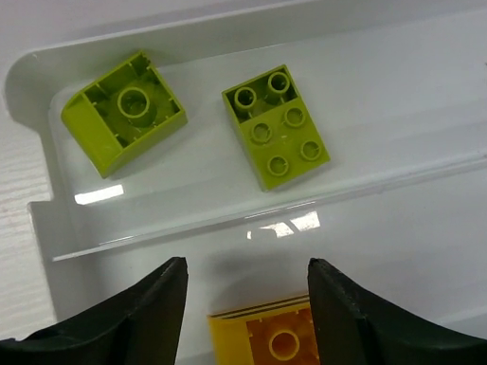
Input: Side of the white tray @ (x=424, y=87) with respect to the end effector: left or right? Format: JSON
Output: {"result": "right"}
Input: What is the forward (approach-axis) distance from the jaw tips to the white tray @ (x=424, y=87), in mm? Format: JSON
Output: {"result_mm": 90}
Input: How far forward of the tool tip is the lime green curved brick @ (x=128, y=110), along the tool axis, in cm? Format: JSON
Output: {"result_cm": 5.5}
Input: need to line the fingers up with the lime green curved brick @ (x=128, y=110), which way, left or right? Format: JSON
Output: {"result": "left"}
